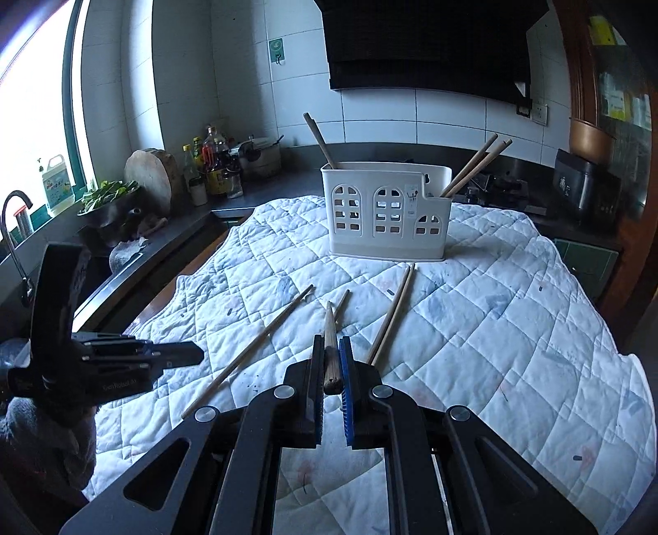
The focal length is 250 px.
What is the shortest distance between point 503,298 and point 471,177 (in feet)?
0.567

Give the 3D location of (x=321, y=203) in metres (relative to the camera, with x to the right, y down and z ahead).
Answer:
(-0.016, -0.195, 0.628)

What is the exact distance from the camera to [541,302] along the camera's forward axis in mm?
274

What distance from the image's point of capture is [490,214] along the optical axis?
51.8cm

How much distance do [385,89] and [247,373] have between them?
3.783 feet

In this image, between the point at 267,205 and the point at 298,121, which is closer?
the point at 267,205

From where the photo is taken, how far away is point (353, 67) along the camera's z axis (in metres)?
0.770

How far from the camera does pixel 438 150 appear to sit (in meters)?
0.935

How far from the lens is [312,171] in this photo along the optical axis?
42.26 inches

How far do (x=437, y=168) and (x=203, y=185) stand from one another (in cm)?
84.9

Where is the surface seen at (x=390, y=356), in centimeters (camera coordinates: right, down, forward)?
(6.4, 7.9, 25.0)

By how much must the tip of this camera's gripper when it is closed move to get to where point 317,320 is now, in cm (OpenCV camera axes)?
(-1.3, 1.2, 17.1)

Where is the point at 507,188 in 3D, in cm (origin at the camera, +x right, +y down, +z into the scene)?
(65.0, -33.3, 70.5)

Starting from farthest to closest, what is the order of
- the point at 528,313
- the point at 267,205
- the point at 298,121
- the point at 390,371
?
the point at 298,121 > the point at 267,205 > the point at 528,313 > the point at 390,371

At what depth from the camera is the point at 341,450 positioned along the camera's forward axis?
0.174m

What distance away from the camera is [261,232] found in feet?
1.729

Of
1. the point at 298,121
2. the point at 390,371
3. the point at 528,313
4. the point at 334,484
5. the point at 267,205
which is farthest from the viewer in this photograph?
the point at 298,121

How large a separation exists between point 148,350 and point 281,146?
1197 millimetres

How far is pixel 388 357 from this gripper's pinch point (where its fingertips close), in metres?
0.141

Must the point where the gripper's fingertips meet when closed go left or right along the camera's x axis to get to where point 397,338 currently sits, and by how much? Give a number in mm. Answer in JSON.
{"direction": "right", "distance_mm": 75}

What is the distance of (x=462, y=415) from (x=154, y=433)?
10.81 inches

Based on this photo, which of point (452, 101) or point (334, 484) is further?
point (452, 101)

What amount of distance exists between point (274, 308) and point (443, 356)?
216mm

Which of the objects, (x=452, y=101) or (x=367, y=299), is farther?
(x=452, y=101)

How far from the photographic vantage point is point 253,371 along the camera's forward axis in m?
0.247

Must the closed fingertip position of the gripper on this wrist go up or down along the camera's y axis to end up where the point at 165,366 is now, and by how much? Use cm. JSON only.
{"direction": "down", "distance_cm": 3.2}

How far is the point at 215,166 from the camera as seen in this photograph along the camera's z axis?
840 mm
